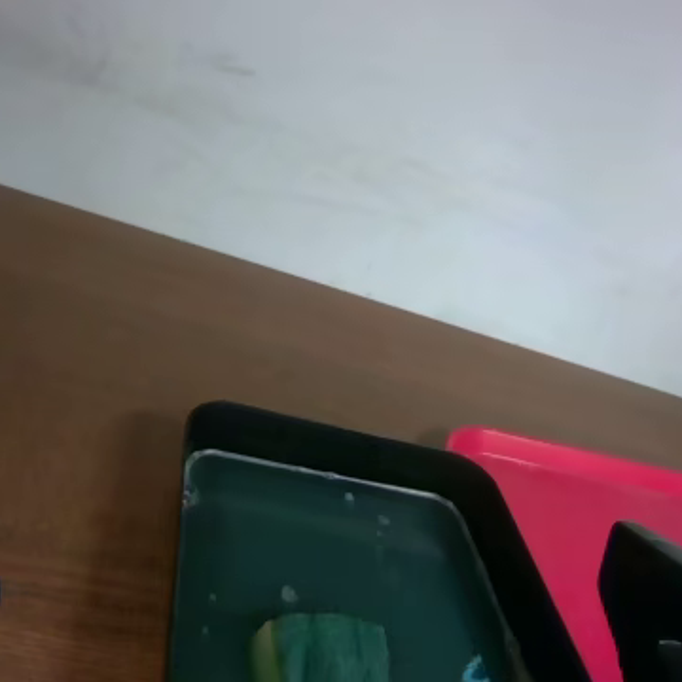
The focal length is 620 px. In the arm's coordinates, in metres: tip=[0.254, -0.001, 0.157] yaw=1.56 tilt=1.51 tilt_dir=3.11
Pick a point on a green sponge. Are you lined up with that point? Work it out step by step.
Green sponge: pixel (311, 646)
Spot straight below the gripper: below the picture
Gap right in the picture ≈ 0.056 m
Gap up in the picture ≈ 0.090 m
Picture right, in the arm's axes = (cos(yaw), sin(yaw)) = (cos(1.56), sin(1.56)) = (0.011, 1.000)
Picture up, in the arm's axes = (-sin(yaw), cos(yaw)) = (-1.000, 0.011)
Move = gap right × picture right + gap up × picture up = 0.056 × (0.011, 1.000) + 0.090 × (-1.000, 0.011) = (-0.089, 0.057) m
New position = tip + move = (0.254, -0.001) + (-0.089, 0.057) = (0.165, 0.056) m
Distance to move = √((-0.089)² + 0.057²) = 0.106 m
Lined up (within 0.02 m)? 0.106 ≥ 0.02, so no
